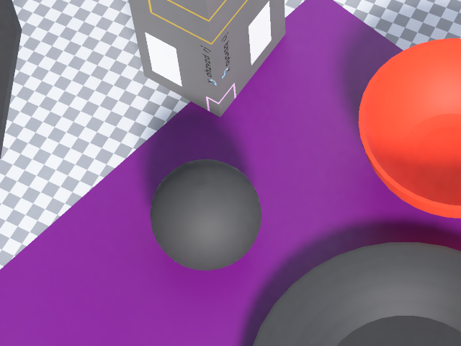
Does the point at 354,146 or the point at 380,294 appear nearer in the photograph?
the point at 380,294

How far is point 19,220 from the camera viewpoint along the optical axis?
795 mm

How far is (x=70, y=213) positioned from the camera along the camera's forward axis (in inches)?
31.32

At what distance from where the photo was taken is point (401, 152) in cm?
79.7

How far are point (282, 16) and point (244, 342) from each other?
22.4 cm

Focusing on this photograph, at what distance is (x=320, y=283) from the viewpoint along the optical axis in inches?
29.21

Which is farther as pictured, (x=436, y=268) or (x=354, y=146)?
(x=354, y=146)

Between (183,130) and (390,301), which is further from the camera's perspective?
(183,130)

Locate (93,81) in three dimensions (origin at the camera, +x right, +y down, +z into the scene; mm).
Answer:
(-93, -62, 845)

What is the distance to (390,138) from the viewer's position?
2.609 ft

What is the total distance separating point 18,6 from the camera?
34.66 inches

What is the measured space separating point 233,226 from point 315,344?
0.279 ft

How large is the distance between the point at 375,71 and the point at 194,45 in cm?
13.8

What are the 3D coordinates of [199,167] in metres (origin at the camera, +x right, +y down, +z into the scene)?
(-0.018, -0.003, 0.734)

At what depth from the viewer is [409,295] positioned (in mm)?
745

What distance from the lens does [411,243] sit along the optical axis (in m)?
0.749

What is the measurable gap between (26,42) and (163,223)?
0.207 metres

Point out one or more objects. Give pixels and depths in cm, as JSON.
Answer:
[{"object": "ball", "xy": [205, 215], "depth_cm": 71.8}]
